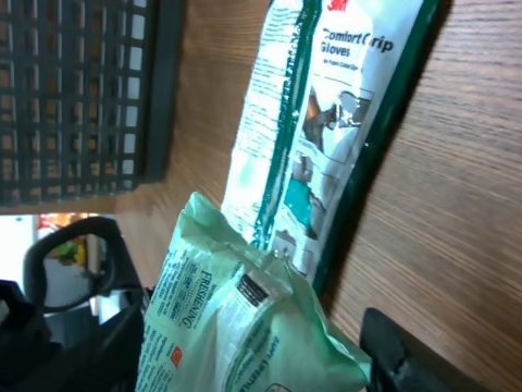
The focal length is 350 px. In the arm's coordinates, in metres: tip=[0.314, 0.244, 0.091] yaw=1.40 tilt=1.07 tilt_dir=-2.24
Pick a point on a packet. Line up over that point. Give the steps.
Packet: at (240, 337)
Going straight down, the gripper lands at: (285, 317)
Offset right in the picture ≈ -0.010 m
Offset up in the picture ≈ -0.007 m
Picture right, in the arm's axes = (cos(yaw), sin(yaw)) = (cos(1.40), sin(1.40)) = (0.170, 0.985)
Picture up, in the arm's axes = (-sin(yaw), cos(yaw)) = (-0.985, 0.170)
Move = offset right × picture right + offset up × picture up = -0.010 × (0.170, 0.985) + (-0.007) × (-0.985, 0.170) = (0.005, -0.011) m
New position = tip + move = (0.314, 0.244) + (0.005, -0.011) = (0.319, 0.233) m
Length of the move = √(0.005² + (-0.011)²) = 0.012 m
Lined up before the move (within 0.02 m)? 0.012 < 0.02, so yes
